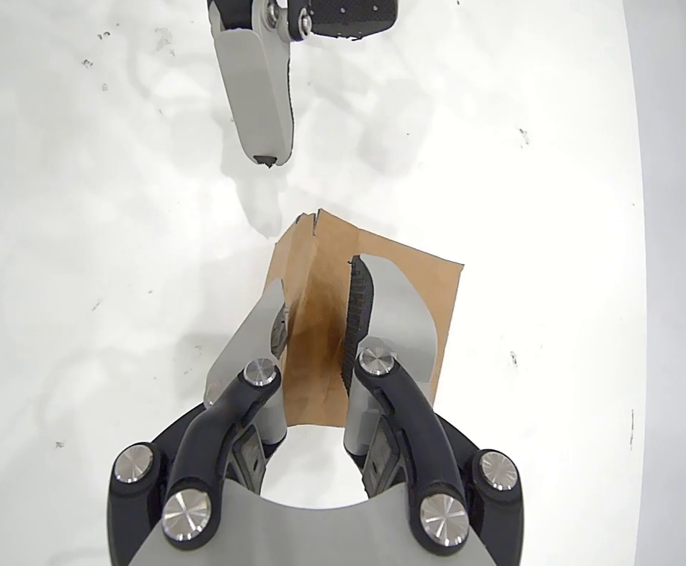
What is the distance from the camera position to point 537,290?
0.920 feet

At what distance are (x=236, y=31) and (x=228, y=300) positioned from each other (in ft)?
0.48

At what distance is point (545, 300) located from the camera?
282 mm

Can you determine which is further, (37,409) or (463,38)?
(463,38)

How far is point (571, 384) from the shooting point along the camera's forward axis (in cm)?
28.9

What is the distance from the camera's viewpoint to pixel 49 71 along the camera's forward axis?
7.43 inches

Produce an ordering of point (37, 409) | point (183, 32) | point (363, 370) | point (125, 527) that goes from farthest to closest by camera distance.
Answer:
point (183, 32), point (37, 409), point (363, 370), point (125, 527)

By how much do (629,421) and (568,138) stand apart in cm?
25.3

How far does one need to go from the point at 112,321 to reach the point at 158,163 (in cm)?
9.8

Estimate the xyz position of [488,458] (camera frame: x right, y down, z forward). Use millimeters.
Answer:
(30, 37, 74)

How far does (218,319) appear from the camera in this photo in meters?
0.21

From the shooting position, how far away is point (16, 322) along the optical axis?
0.598 ft

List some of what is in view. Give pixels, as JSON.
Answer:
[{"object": "carton", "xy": [428, 298]}]

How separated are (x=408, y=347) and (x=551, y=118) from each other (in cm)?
28.9

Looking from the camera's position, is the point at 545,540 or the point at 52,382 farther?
the point at 545,540

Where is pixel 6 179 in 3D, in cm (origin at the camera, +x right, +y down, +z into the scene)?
(-19.2, -5.8, 18.2)

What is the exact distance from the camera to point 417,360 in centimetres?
9.8

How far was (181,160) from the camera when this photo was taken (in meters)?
0.21
